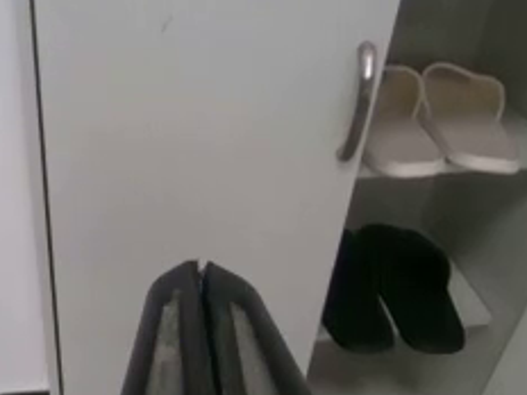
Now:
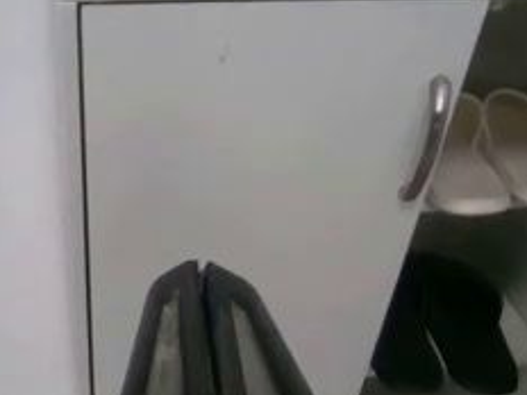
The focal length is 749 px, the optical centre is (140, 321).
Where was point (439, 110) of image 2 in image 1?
[368, 76]
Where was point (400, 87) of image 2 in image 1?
[329, 54]
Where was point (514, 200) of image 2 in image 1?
[448, 164]
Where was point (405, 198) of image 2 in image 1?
[341, 158]
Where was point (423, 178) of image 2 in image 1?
[356, 139]
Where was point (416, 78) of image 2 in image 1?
[345, 45]
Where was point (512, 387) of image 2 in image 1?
[459, 346]
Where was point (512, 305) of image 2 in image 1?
[458, 269]
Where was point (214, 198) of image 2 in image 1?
[164, 160]
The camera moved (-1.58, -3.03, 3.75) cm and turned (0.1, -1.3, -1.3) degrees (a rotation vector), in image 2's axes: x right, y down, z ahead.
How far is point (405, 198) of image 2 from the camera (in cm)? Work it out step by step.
In image 1: (341, 158)
Lens distortion: small
With the camera's turn undone = (341, 158) rotated by (-0.1, 1.3, 1.3) degrees = (363, 163)
Parallax in x = 363 - 405 = -42 px
Pixels from centre = 363 - 140 = 223 px
Depth = (focal length * move right - pixels from centre * move ahead) / parallax = (749 * (-1.58) - 223 * 3.75) / (-42) = (-1183.42 - 836.25) / (-42) = -2019.67 / (-42) = 48.1 cm
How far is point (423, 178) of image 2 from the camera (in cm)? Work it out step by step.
In image 1: (356, 139)
Lens distortion: small
With the camera's turn undone = (356, 139) rotated by (-0.1, 1.3, 1.3) degrees = (379, 144)
Parallax in x = 379 - 423 = -44 px
Pixels from centre = 379 - 140 = 239 px
Depth = (focal length * move right - pixels from centre * move ahead) / parallax = (749 * (-1.58) - 239 * 3.75) / (-44) = (-1183.42 - 896.25) / (-44) = -2079.67 / (-44) = 47.3 cm
